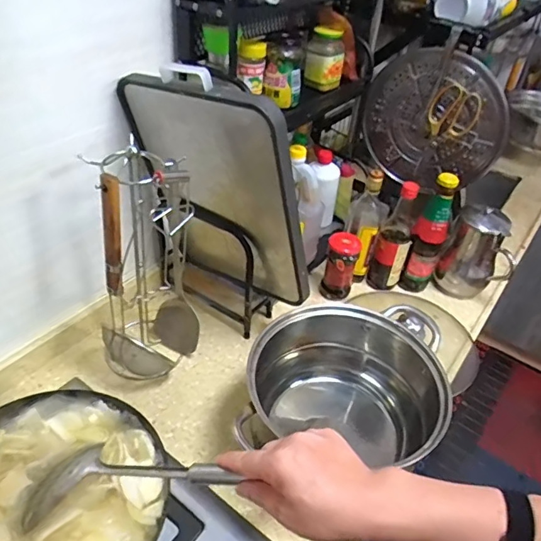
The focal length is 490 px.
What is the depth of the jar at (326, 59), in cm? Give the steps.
Endpoints: (328, 27), (319, 91)
True span: about 12.9 cm
Span in the image = sqrt((328 - 319)^2 + (91 - 27)^2) = 65 px
Distance = focal length * true span / span in the image = 490 * 12.9 / 65 = 97.2 cm
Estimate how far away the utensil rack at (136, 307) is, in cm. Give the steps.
Endpoints: (131, 144), (161, 377)
True span: about 37.5 cm
Span in the image = sqrt((161 - 131)^2 + (377 - 144)^2) = 235 px
Distance = focal length * true span / span in the image = 490 * 37.5 / 235 = 78.2 cm
